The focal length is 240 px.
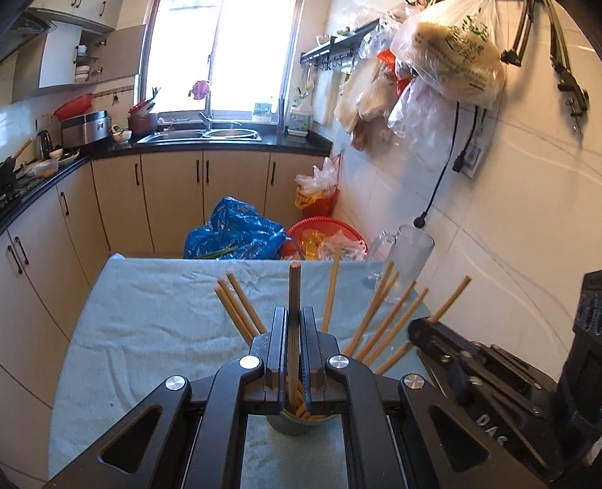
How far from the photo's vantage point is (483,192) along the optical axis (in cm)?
44.2

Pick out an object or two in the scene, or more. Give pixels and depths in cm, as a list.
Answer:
- grey cup (296, 424): 19.8 cm
- blue bag (237, 230): 80.3 cm
- light blue cloth (147, 324): 32.3 cm
- wooden chopstick (294, 289): 13.0 cm

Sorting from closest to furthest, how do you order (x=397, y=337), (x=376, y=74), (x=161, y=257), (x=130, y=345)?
(x=130, y=345) < (x=397, y=337) < (x=376, y=74) < (x=161, y=257)

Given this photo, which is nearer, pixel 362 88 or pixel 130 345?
pixel 130 345

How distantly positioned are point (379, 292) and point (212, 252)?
627 mm

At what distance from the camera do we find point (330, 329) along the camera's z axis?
1.300 ft

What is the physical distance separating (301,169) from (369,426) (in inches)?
54.28

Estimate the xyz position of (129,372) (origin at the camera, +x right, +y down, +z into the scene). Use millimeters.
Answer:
(-247, 183, 245)

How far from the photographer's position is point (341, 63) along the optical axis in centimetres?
105.7

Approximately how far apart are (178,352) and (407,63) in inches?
29.15

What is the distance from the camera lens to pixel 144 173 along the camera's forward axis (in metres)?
1.101

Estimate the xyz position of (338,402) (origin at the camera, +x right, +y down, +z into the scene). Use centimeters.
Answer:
(1.2, 5.0, 6.4)

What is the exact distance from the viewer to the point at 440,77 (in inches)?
14.14

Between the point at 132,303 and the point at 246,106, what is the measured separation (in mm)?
1686

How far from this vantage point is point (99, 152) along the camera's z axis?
3.128ft

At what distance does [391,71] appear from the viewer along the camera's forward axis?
0.563 meters

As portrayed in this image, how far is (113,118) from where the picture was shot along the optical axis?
3.938 ft

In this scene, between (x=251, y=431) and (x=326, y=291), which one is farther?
(x=326, y=291)
